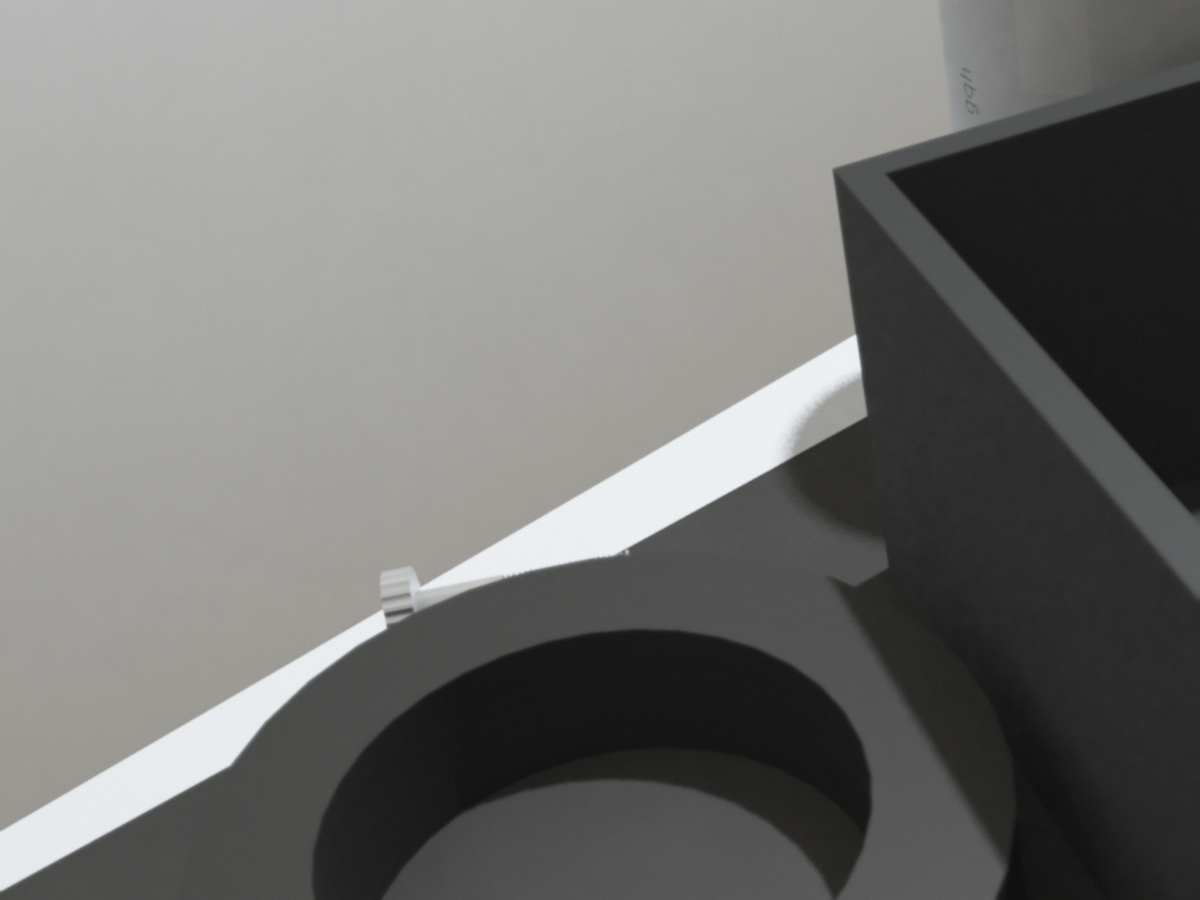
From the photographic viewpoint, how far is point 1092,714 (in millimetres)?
267

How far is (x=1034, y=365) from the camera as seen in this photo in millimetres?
260

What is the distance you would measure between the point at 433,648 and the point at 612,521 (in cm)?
6.9

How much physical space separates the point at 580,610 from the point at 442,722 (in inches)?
1.05

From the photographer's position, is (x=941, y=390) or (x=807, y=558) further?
(x=807, y=558)

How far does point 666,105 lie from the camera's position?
82.4 cm

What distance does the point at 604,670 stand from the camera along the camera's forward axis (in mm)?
319

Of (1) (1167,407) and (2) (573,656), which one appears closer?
(2) (573,656)

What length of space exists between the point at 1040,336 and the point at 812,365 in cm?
8.5

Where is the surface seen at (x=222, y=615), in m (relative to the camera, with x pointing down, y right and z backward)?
(0.062, -0.140, -0.789)

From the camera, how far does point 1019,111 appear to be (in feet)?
1.113

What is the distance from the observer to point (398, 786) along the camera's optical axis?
0.311 m

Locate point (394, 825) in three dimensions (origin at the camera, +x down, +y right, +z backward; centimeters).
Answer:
(5.5, -3.0, -31.3)

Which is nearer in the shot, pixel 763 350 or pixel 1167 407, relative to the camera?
pixel 1167 407

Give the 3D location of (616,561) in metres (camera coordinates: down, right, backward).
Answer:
(0.017, 0.003, -0.328)

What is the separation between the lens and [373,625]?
36.8cm

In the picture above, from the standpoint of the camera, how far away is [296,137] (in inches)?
28.85

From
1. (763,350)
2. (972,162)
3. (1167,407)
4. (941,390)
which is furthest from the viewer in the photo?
(763,350)

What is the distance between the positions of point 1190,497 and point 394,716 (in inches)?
5.38

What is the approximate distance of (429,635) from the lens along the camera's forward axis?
322 mm

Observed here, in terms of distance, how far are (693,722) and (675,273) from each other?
1.799 ft

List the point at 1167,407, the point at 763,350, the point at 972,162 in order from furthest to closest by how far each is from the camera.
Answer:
the point at 763,350
the point at 1167,407
the point at 972,162

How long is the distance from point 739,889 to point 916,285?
89 mm
